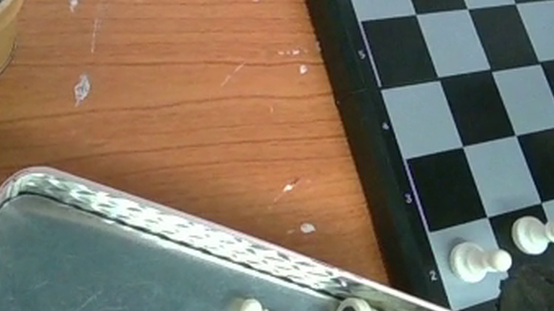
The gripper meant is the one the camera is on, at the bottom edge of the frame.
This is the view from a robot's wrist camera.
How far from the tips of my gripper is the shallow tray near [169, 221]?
4.8 in.

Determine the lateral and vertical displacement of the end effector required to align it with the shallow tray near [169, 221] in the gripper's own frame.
Left by 0.4 in, then down by 2.5 in.

